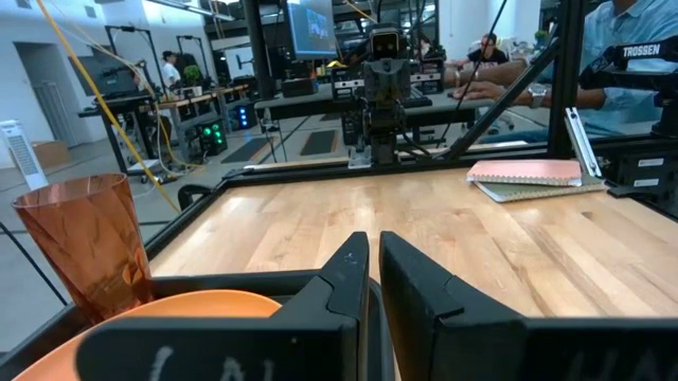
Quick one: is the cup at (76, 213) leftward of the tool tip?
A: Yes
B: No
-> A
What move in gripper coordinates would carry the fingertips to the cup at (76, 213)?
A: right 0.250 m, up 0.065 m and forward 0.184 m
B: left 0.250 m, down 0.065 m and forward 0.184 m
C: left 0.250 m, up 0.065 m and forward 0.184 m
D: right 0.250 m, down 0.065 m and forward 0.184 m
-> B
